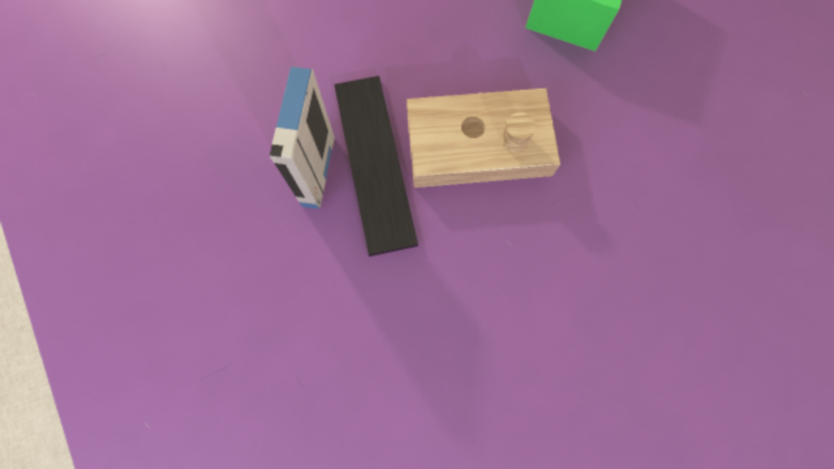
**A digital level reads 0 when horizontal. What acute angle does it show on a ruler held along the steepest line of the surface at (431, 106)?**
0 deg.

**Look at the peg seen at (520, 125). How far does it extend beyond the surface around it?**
1.9 centimeters.

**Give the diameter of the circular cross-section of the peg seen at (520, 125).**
1.7 centimeters.

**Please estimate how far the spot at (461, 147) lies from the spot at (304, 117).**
10.0 centimeters.

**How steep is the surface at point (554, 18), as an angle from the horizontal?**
90 deg.

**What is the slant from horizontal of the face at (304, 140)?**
90 deg.

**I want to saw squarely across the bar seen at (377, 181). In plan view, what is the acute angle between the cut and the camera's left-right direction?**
15 deg.

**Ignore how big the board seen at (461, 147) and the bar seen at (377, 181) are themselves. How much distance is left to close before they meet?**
0.6 centimeters.

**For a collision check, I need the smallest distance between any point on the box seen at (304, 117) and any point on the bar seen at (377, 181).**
0.7 centimeters.

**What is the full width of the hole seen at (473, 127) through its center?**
1.5 centimeters.

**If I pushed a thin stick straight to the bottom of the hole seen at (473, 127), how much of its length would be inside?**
0.6 centimeters.

